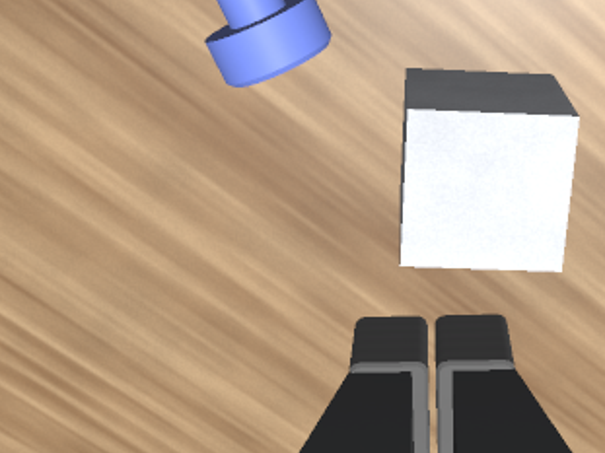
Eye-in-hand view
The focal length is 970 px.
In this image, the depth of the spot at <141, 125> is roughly 28.2 cm.
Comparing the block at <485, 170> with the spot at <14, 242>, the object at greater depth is the spot at <14, 242>.
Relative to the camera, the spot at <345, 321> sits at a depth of 30.2 cm.
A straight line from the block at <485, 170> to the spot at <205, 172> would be 8.9 cm long.
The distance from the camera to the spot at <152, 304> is 30.5 cm.
